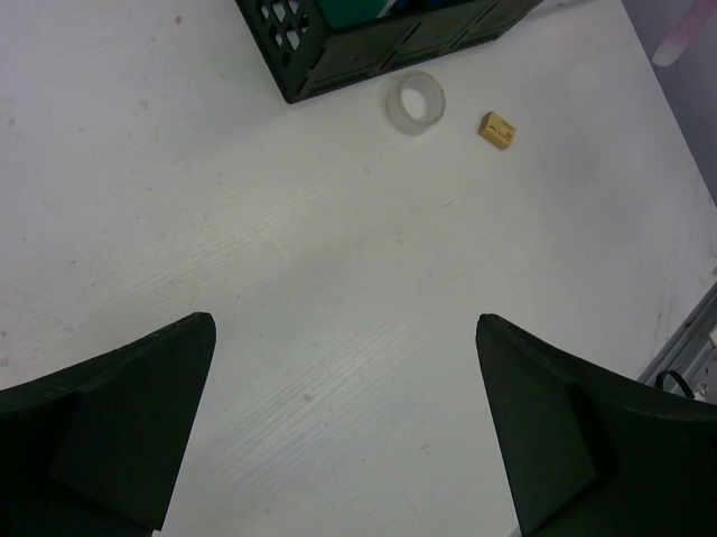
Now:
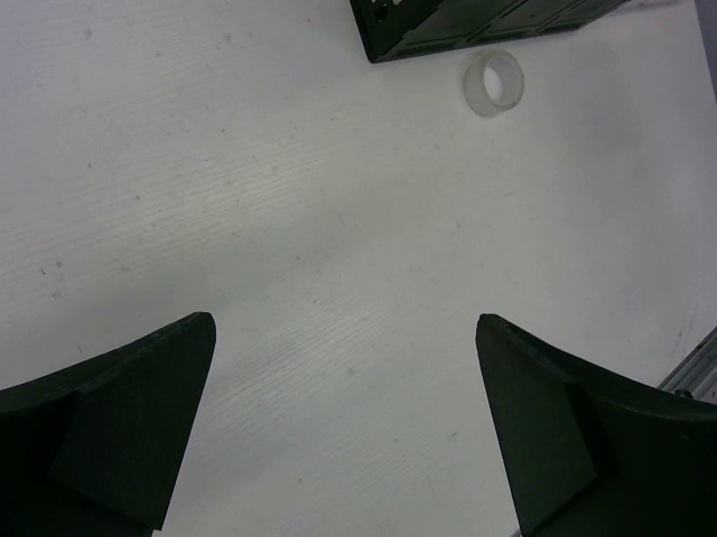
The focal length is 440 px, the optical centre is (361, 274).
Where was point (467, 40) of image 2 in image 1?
[380, 68]
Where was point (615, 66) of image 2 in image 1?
[543, 66]
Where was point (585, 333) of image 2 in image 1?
[554, 328]
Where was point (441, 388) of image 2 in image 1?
[405, 402]
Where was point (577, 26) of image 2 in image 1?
[495, 35]
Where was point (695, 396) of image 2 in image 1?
[687, 379]
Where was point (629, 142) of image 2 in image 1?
[570, 135]
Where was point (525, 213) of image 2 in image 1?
[470, 219]
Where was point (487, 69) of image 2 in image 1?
[407, 91]
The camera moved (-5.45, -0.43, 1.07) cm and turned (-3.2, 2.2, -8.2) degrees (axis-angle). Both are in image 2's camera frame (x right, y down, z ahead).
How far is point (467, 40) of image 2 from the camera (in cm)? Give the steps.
Match in image 1: (380, 68)
Lens distortion: small
Without the rotation = (380, 68) rotated by (3.2, -2.2, 8.2) degrees = (395, 42)
Parallax in x = 395 - 467 = -72 px
Pixels from centre = 395 - 361 = 34 px
Depth = (focal length × move right - pixels from centre × move ahead) / parallax = (440 × (-5.45) - 34 × 1.07) / (-72) = (-2398 - 36.38) / (-72) = -2434.38 / (-72) = 33.8 cm
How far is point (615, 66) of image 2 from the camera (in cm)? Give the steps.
Match in image 1: (543, 66)
Lens distortion: small
Without the rotation = (543, 66) rotated by (3.2, -2.2, 8.2) degrees = (558, 66)
Parallax in x = 558 - 615 = -57 px
Pixels from centre = 558 - 361 = 197 px
Depth = (focal length × move right - pixels from centre × move ahead) / parallax = (440 × (-5.45) - 197 × 1.07) / (-57) = (-2398 - 210.79) / (-57) = -2608.79 / (-57) = 45.8 cm
